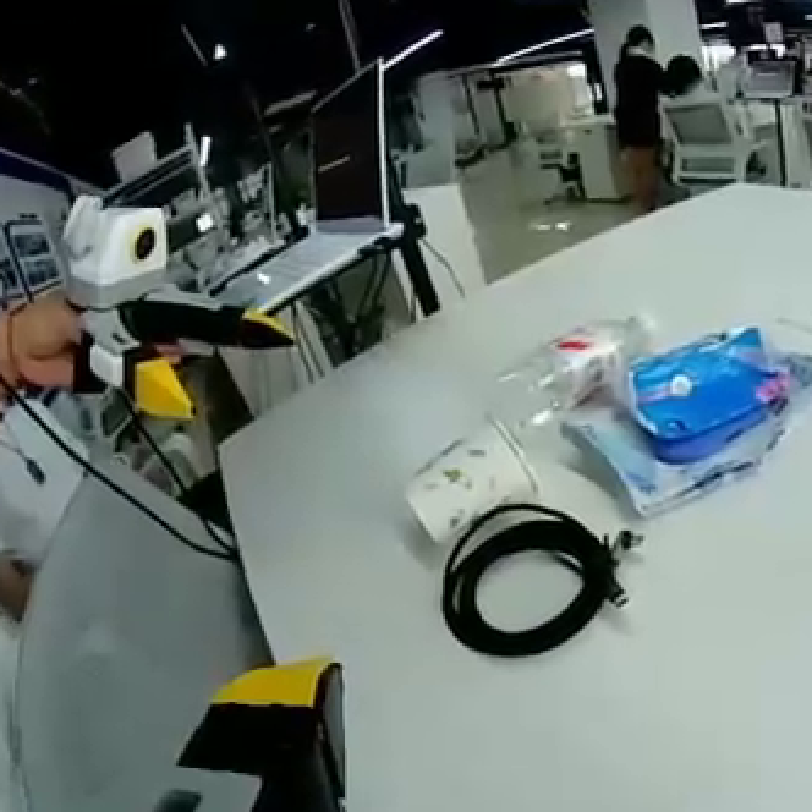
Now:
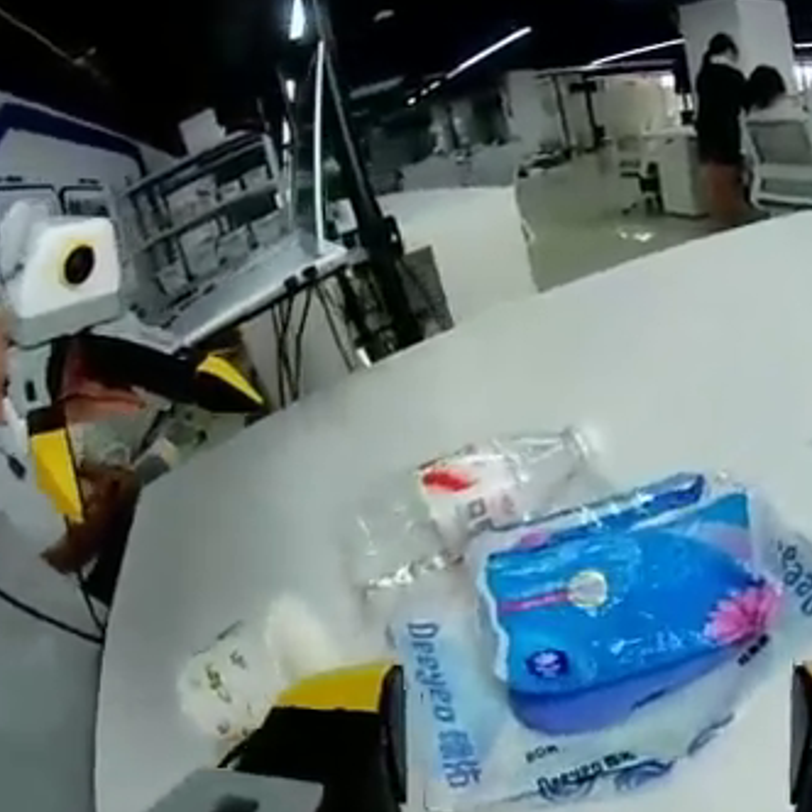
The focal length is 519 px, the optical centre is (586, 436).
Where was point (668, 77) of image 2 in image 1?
[577, 67]
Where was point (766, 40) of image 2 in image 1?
[675, 25]
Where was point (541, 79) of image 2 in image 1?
[451, 80]
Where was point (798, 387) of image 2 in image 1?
[761, 294]
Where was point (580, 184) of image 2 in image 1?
[495, 181]
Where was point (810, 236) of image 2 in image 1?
[751, 199]
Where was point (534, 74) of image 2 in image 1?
[444, 76]
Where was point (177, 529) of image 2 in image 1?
[285, 457]
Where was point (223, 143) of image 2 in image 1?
[154, 168]
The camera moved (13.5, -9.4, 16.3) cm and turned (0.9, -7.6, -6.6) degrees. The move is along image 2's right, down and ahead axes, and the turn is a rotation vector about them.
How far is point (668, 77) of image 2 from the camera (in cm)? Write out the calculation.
In image 1: (577, 67)
Lens distortion: too large to triangulate
Depth by eye ≈ 428.4 cm
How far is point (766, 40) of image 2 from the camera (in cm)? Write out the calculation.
In image 1: (675, 25)
Lens distortion: too large to triangulate
Depth by eye ≈ 368.0 cm
